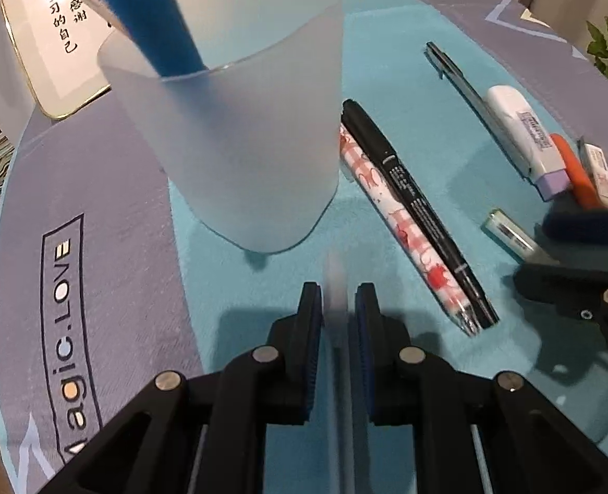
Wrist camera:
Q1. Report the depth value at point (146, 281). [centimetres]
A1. 14.0 cm

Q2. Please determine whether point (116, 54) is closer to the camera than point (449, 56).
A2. yes

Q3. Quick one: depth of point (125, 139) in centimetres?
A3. 18.1 cm

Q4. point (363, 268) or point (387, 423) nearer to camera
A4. point (387, 423)

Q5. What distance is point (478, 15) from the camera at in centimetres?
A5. 21.8 cm

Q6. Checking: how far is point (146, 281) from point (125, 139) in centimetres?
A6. 10.4 cm

